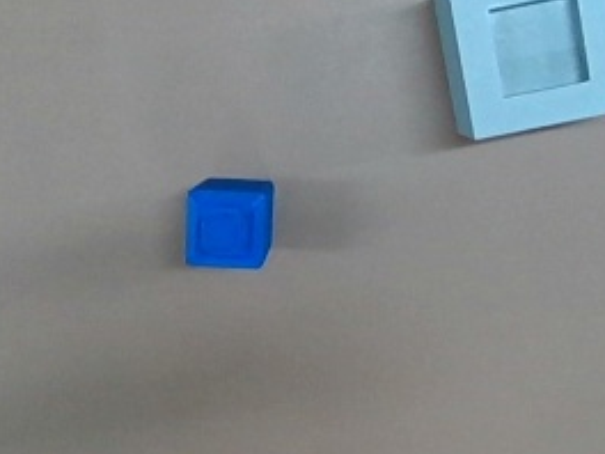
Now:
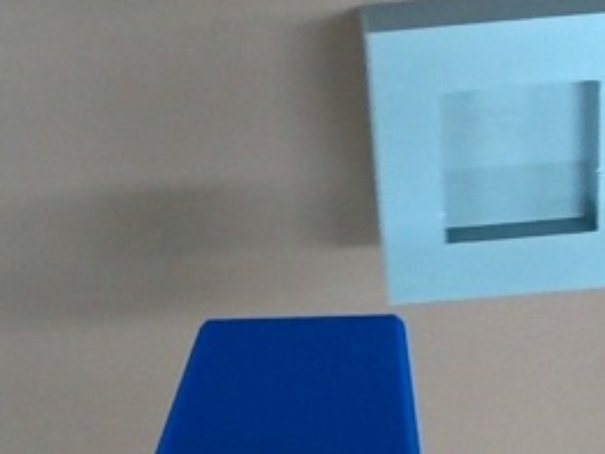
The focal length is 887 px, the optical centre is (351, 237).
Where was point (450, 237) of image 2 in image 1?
[506, 96]
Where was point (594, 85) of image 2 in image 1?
out of view
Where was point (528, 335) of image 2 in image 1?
[565, 202]
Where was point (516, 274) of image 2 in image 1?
[547, 113]
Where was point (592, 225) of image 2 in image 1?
[587, 81]
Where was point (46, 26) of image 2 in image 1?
[247, 29]
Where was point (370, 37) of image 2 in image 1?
out of view
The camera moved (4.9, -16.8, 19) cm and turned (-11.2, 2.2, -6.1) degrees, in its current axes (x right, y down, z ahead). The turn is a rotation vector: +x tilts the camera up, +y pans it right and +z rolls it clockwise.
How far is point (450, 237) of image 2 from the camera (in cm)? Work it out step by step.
Match in image 1: (506, 96)
Lens distortion: small
Corrected for the turn = (506, 96) rotated by (11.2, -2.2, 6.1) degrees = (502, -71)
Shift in y = -71 − 237 = -308 px
Pixels from centre = -71 − 237 = -308 px
Depth = (focal length × move down − pixels from centre × move ahead) ÷ shift = (887 × (-16.8) − (-308) × 19) ÷ (-308) = (-14901.6 − (-5852)) ÷ (-308) = -9049.6 ÷ (-308) = 29.4 cm
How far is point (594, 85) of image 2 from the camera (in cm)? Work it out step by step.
Match in image 1: out of view, so can't triangulate
Estimated depth ≈ 27.7 cm
